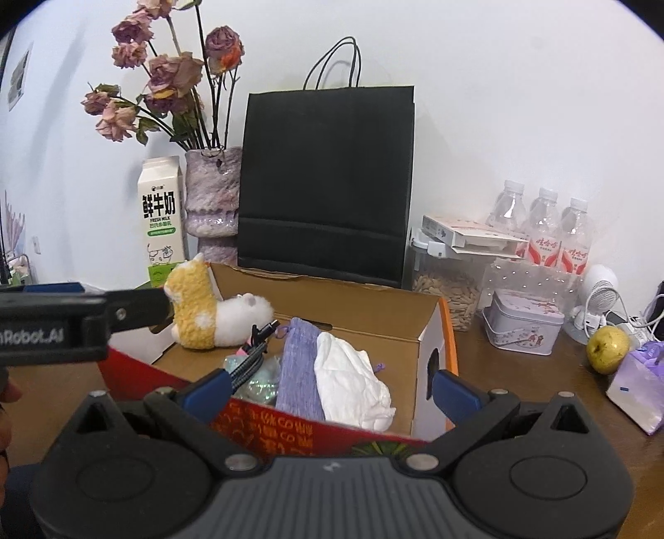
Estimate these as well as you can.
Q: Guess how far the spot at pixel <395, 293> is from the lens.
A: 36.4 cm
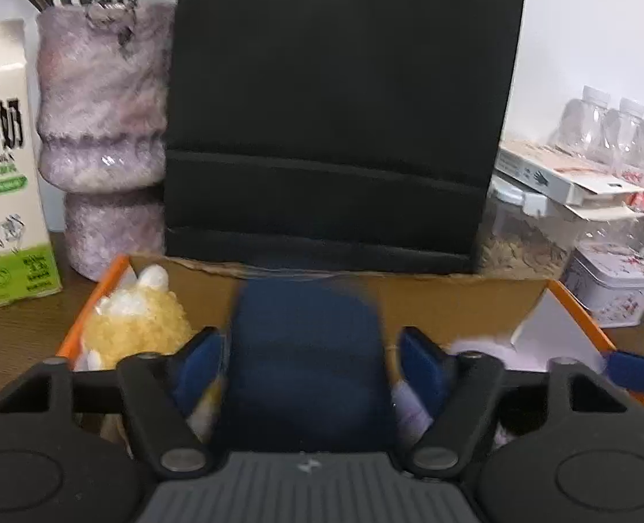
Q: Guess how far the spot at pixel <190, 299> is from the lens.
A: 29.1 cm
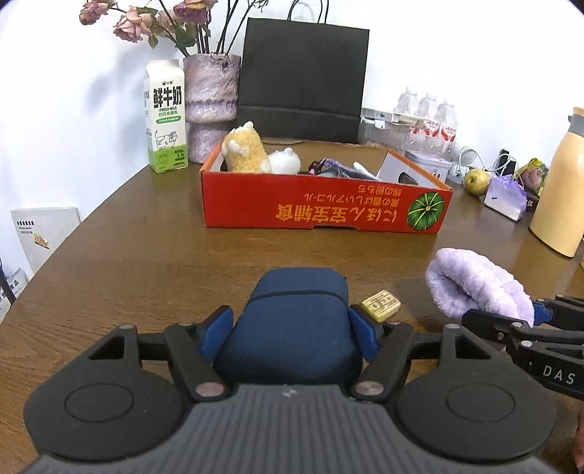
Q: Guess how far the spot at pixel <516, 152> is from the lens.
A: 66.2 cm
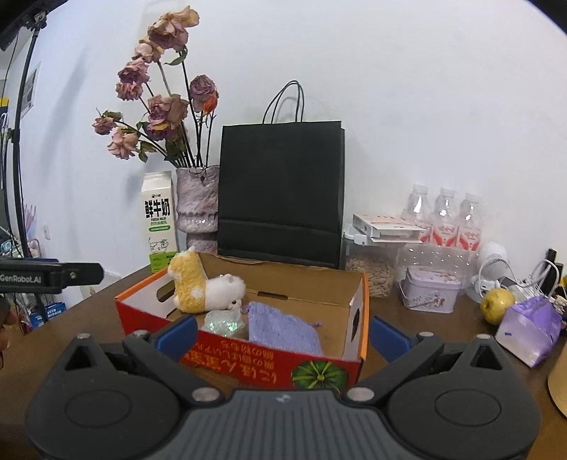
Q: Guess how far the spot at pixel <229, 107> is from the lens.
A: 57.0 cm
